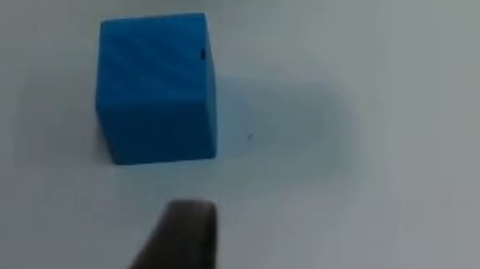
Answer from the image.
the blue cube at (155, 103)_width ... 51 millimetres
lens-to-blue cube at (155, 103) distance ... 408 millimetres
